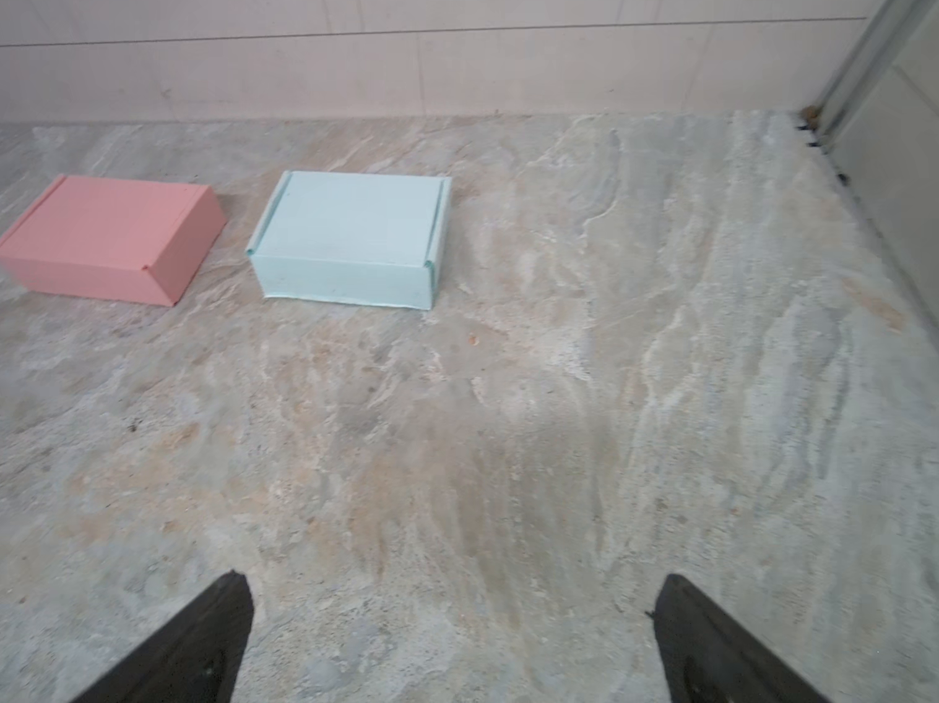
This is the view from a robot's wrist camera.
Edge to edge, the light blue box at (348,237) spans 114 mm.
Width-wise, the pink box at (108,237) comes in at 117 mm.
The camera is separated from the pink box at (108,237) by 361 mm.
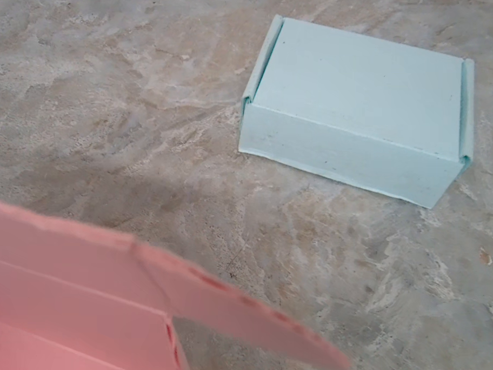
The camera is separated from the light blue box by 259 mm.
